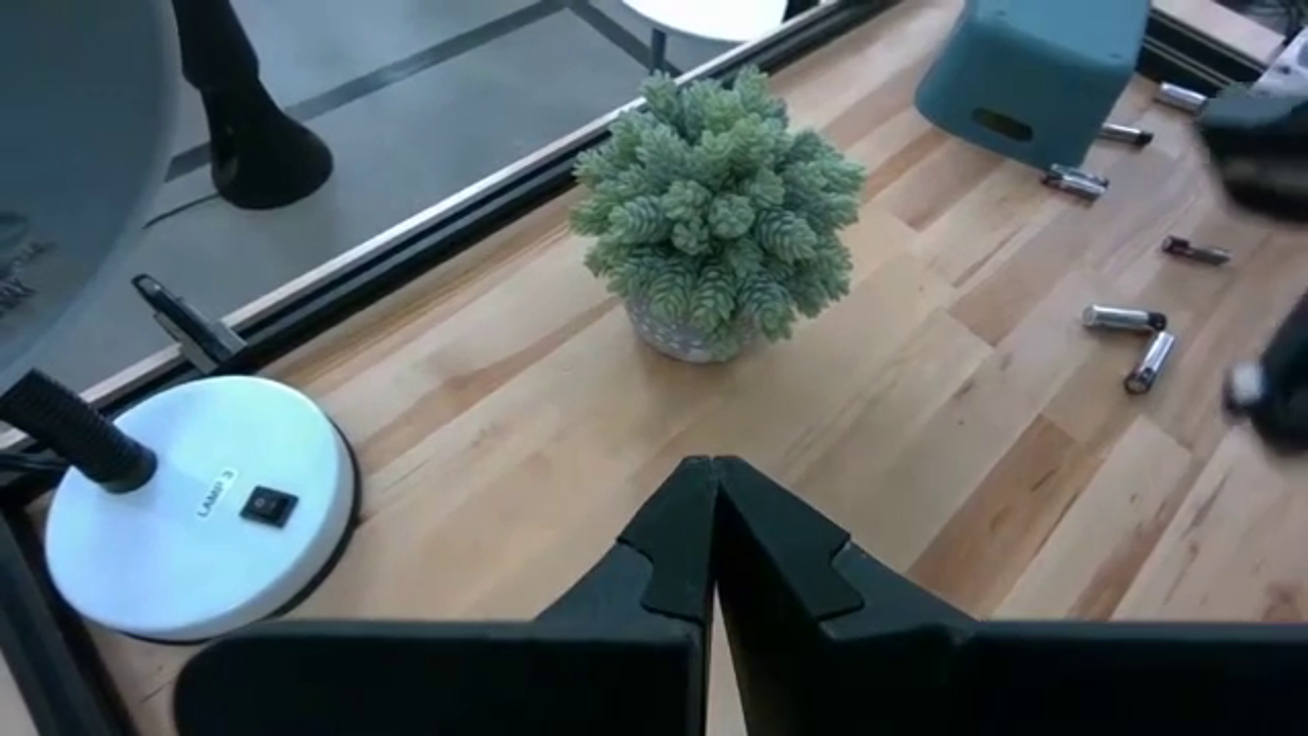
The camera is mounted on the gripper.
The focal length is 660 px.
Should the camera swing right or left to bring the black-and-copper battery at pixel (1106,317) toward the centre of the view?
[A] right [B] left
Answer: A
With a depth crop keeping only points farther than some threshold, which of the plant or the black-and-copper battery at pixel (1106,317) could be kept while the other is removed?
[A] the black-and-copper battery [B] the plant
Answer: A
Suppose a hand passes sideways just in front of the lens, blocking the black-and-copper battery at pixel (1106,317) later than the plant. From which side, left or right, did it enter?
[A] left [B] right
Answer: A
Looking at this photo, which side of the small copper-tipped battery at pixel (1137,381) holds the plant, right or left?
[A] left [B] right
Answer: A
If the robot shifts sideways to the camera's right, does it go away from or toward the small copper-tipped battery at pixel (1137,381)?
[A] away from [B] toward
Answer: B
